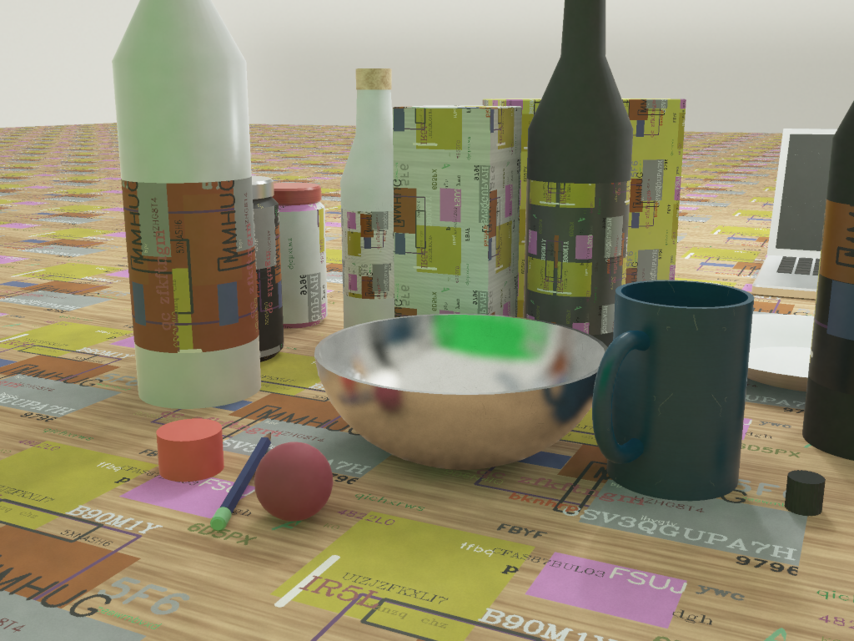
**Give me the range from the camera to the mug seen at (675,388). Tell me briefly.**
Close to 19.0 inches.

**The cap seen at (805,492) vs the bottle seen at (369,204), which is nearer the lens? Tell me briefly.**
The nearer one is the cap.

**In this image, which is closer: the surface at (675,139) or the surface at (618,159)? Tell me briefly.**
That would be the surface at (618,159).

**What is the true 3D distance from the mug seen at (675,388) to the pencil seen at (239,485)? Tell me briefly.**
About 9.3 inches apart.

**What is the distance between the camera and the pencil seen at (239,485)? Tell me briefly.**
The pencil seen at (239,485) sits about 19.6 inches away.

